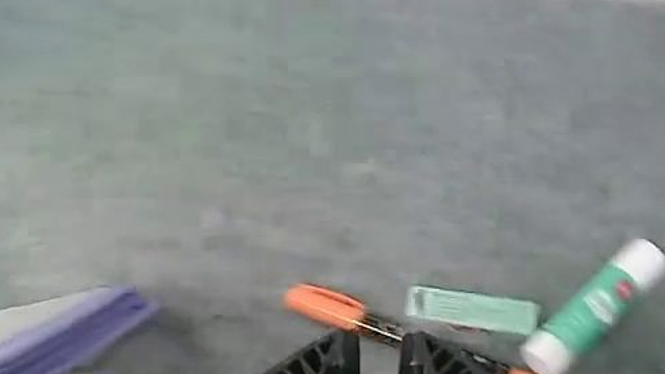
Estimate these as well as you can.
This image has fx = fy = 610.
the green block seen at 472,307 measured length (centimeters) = 7
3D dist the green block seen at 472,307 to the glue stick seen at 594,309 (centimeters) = 6
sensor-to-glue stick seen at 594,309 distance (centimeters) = 28
